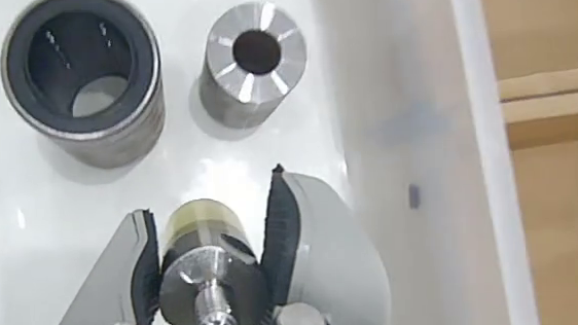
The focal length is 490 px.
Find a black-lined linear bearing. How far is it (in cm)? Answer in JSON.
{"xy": [79, 78], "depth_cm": 21.2}
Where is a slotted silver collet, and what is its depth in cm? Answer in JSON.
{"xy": [253, 67], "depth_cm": 19.5}
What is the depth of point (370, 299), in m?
0.100
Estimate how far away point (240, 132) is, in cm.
23.4
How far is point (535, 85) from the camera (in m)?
0.176
